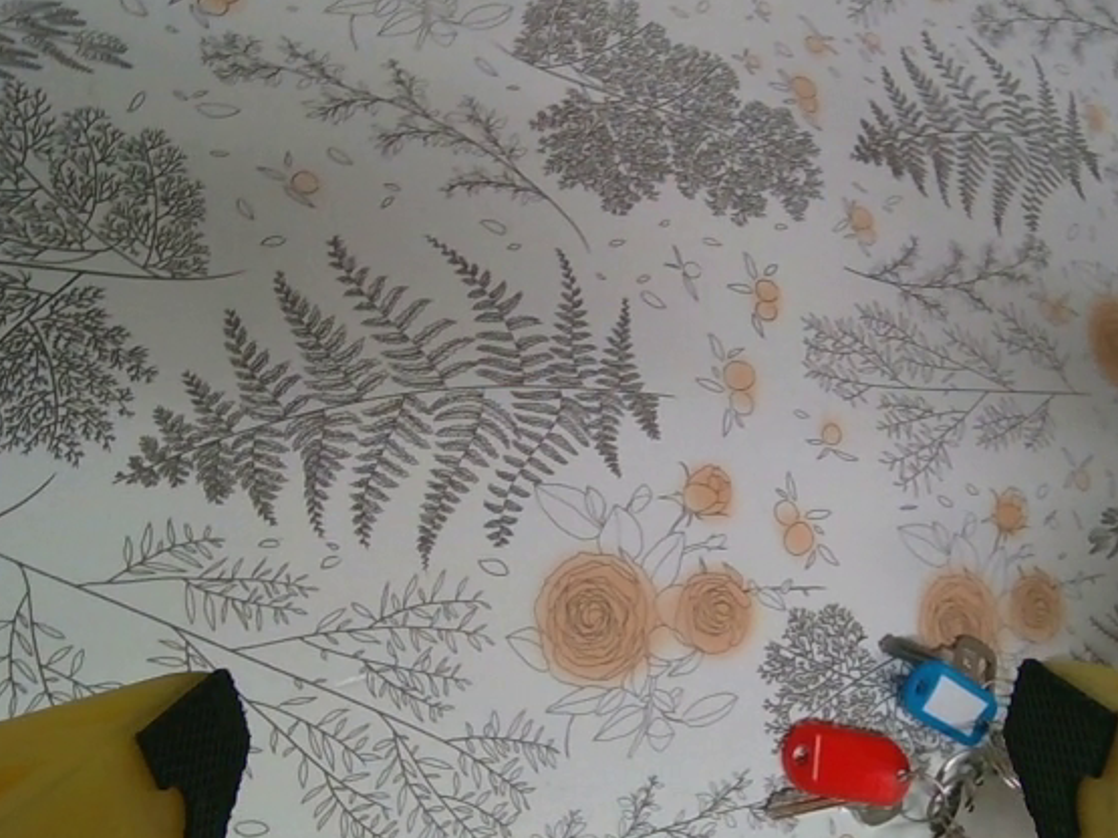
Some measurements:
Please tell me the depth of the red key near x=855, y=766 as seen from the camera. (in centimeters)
26.1 centimeters
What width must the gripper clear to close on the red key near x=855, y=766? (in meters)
0.022 meters
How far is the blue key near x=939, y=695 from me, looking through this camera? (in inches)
10.7 inches
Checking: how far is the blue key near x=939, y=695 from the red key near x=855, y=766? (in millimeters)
40 millimeters
